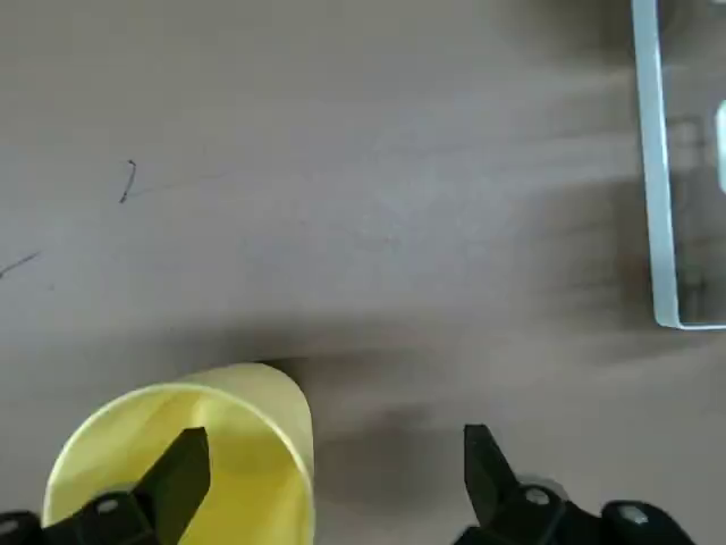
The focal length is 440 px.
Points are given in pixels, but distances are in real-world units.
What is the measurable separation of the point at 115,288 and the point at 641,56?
26.9 centimetres

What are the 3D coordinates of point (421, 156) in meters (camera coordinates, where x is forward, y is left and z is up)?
(0.204, -0.026, 0.055)

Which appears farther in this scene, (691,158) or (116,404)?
(691,158)

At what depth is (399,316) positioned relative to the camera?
0.669ft

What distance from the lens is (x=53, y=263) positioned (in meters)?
0.20

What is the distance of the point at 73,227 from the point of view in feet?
0.67

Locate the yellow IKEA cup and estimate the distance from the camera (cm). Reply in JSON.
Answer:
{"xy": [250, 463], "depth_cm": 19.9}

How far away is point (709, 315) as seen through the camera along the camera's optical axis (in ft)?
0.67

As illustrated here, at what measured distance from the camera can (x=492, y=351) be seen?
8.04 inches

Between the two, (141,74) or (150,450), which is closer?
(150,450)

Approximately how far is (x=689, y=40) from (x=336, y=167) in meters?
0.17

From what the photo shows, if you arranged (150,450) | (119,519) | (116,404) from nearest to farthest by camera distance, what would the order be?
1. (119,519)
2. (116,404)
3. (150,450)

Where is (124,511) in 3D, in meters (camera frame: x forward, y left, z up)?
(0.094, 0.052, -0.051)

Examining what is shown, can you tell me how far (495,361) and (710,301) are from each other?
4.15 inches

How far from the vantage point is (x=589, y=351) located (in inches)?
8.05

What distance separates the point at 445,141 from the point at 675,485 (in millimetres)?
194

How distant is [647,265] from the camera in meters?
0.20

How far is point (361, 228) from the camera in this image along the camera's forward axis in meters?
0.20
